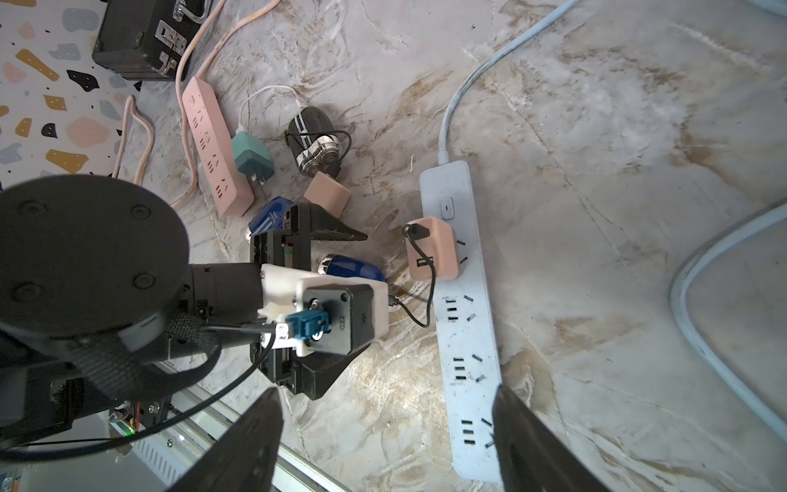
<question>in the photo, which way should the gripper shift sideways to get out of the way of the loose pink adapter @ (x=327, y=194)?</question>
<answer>Right</answer>
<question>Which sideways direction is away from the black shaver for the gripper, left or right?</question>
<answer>Right</answer>
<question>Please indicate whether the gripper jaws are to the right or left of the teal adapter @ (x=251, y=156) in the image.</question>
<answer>Right</answer>
